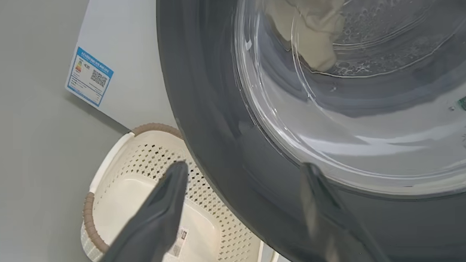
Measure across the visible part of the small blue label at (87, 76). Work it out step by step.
True span ≈ 7.0 cm
Endpoints: (71, 67), (106, 87)
Apparent span = √((106 - 71)² + (87 - 67)²) = 40 px
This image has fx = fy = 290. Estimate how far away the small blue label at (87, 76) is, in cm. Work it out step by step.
Depth = focal length × true span / apparent span = 290 × 7.0 / 40 = 50.8 cm
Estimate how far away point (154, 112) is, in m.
0.538
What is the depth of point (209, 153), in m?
0.365
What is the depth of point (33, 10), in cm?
64.8
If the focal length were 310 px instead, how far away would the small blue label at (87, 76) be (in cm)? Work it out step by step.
Depth = focal length × true span / apparent span = 310 × 7.0 / 40 = 54.2 cm
